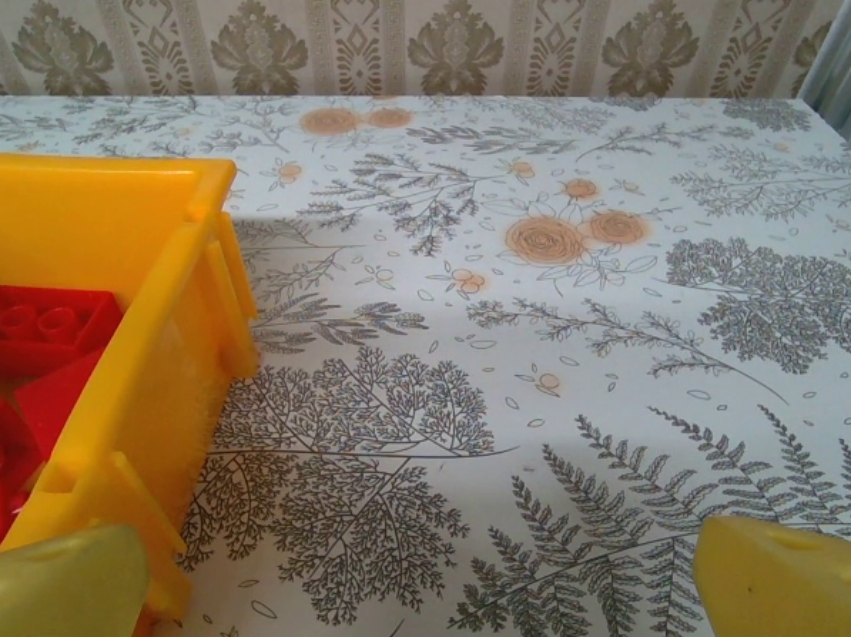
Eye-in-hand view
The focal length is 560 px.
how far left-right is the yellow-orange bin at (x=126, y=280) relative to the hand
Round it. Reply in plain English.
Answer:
The left/right gap between the gripper fingers and the yellow-orange bin at (x=126, y=280) measures 12 centimeters to the left.
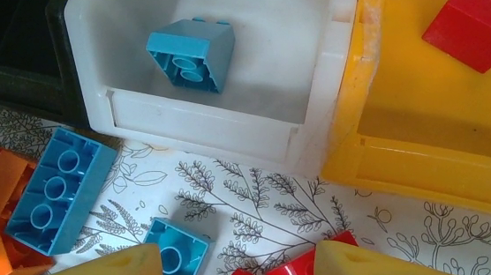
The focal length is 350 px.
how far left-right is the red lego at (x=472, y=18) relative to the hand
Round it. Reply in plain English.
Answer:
The left/right gap between the gripper fingers and the red lego at (x=472, y=18) measures 12 centimeters to the right.
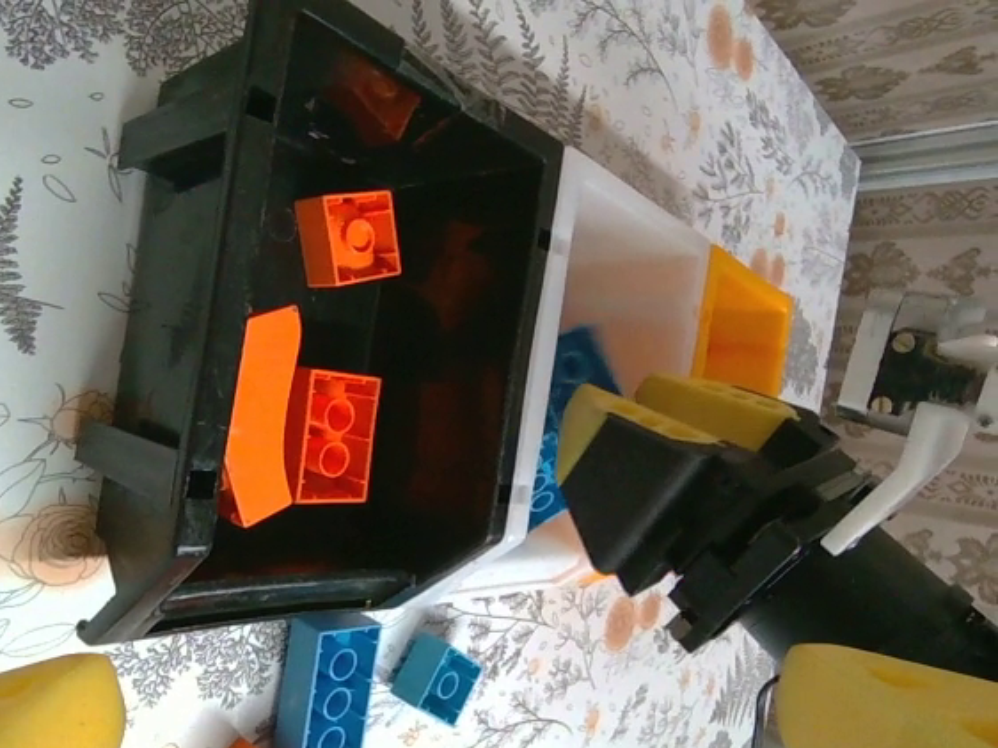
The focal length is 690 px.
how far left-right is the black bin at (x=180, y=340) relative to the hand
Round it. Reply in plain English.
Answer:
The left/right gap between the gripper fingers and the black bin at (x=180, y=340) measures 7 centimeters to the left.
